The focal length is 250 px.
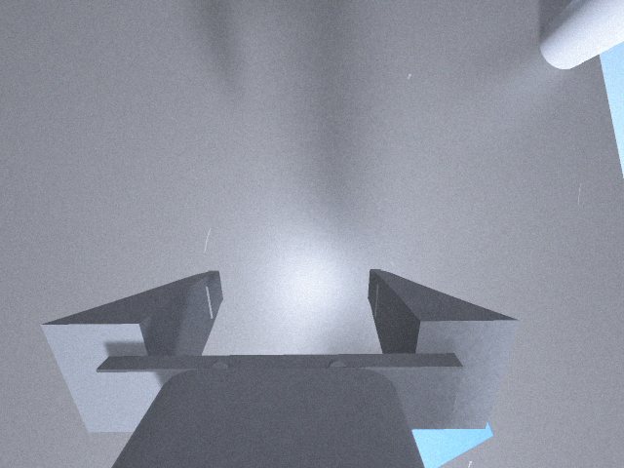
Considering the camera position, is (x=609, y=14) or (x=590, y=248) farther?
(x=590, y=248)

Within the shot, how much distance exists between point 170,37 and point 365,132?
8.25 inches

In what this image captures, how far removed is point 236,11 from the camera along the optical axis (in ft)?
0.810

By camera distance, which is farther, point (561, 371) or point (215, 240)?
point (561, 371)

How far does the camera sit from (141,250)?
0.740ft

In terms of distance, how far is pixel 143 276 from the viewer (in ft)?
0.736

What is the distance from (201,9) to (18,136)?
0.675 feet

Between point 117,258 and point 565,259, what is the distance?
0.443 metres

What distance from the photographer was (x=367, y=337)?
23.8cm

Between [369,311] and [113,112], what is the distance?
30.4 cm

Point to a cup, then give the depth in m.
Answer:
(582, 32), 0.236 m

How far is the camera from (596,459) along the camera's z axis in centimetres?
25.0

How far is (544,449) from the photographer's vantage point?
0.808 ft

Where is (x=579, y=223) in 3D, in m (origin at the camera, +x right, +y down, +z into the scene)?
(0.285, -0.011, 0.265)

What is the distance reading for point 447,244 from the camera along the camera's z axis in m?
0.251

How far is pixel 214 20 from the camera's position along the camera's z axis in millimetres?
244

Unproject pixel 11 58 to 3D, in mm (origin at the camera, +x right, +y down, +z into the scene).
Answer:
(-274, -160, 226)
